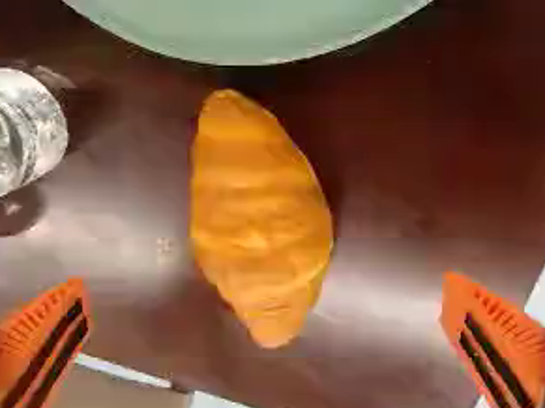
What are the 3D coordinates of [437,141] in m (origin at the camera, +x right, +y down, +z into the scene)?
(0.071, -0.028, 0.194)

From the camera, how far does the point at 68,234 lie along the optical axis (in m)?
0.291

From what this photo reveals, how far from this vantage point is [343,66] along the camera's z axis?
0.621 ft

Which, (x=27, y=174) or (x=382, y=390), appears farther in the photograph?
(x=382, y=390)

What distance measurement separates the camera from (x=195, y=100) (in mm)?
218

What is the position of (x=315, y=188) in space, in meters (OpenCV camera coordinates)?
(0.020, -0.008, 0.209)

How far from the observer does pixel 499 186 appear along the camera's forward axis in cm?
19.6

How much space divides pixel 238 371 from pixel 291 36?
22.5cm

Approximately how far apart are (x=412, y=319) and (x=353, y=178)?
3.48 inches

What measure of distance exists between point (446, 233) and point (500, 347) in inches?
3.19

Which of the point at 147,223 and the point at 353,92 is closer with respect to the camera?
the point at 353,92

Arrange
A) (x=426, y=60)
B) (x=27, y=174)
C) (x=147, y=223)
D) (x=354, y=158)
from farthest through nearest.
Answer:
1. (x=147, y=223)
2. (x=27, y=174)
3. (x=354, y=158)
4. (x=426, y=60)

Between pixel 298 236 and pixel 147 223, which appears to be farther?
pixel 147 223

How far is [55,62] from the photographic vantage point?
0.231 meters

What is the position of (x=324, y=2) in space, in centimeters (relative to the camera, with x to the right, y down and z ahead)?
(1.9, -7.6, 16.6)

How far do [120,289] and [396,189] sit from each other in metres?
0.195

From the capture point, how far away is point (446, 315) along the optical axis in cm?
18.6

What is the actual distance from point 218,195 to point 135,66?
0.081m

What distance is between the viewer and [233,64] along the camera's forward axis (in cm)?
20.3

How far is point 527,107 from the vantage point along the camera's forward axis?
6.99 inches

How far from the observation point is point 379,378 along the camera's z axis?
27.2 cm

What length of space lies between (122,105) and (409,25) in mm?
146

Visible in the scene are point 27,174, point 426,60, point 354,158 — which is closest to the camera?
point 426,60
